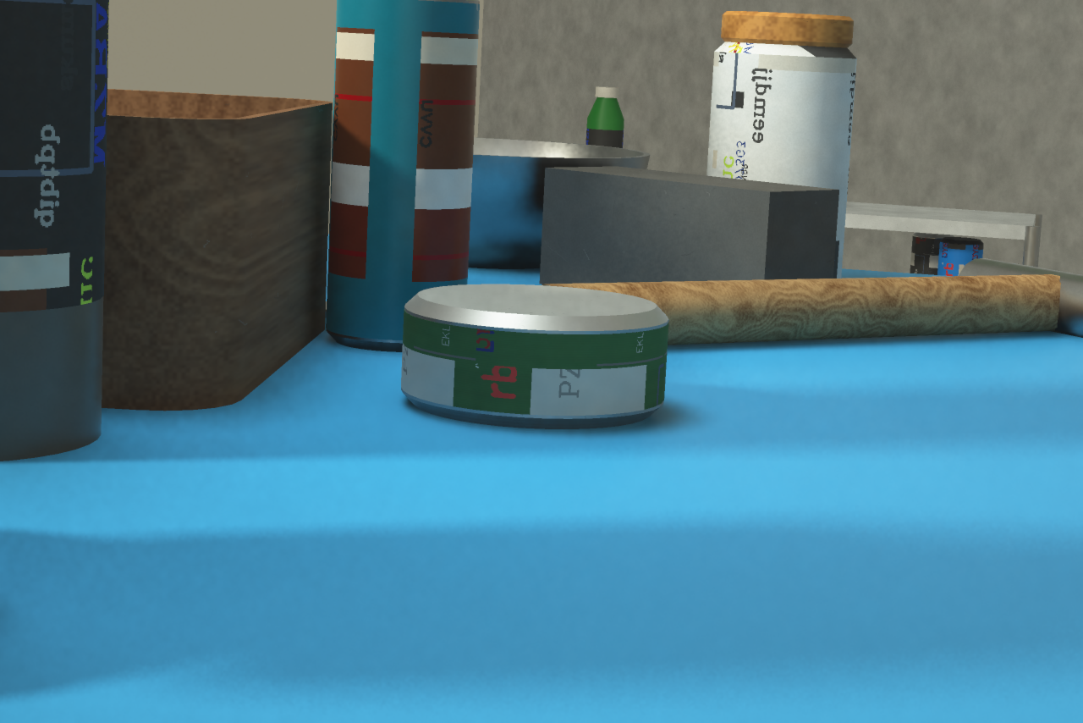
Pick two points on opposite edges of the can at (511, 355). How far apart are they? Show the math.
Actual size ≈ 8.3 cm
Edge pixels: (402, 350), (666, 363)
Apparent size = √((666 − 402)² + (363 − 350)²) = 264 px
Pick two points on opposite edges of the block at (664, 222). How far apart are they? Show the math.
Actual size ≈ 14.4 cm
Edge pixels: (542, 225), (836, 220)
Apparent size = √((836 − 542)² + (225 − 220)²) = 294 px
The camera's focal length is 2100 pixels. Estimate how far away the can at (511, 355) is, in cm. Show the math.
Distance from the camera = focal length × actual size ÷ apparent size = 2100 × 8.3 ÷ 264 = 66.0 cm
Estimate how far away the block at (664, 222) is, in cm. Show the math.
Distance from the camera = focal length × actual size ÷ apparent size = 2100 × 14.4 ÷ 294 = 102.9 cm
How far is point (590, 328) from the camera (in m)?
0.638
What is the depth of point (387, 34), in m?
0.759
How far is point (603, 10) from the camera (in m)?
5.477
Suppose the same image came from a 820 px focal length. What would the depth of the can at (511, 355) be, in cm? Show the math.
Distance from the camera = focal length × actual size ÷ apparent size = 820 × 8.3 ÷ 264 = 25.8 cm
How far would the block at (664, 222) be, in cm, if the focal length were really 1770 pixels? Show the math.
Distance from the camera = focal length × actual size ÷ apparent size = 1770 × 14.4 ÷ 294 = 86.7 cm
